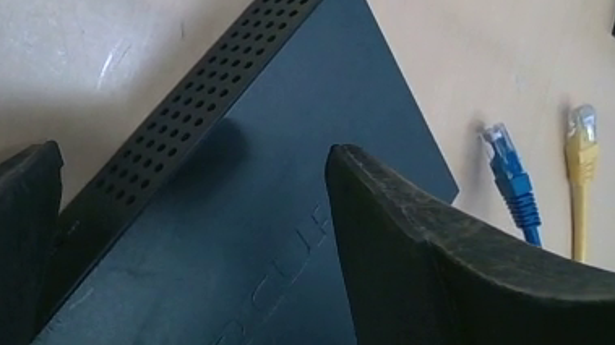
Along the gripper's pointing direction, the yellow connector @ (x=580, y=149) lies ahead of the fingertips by 3.9 in.
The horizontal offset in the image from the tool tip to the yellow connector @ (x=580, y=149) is 7.7 in right.
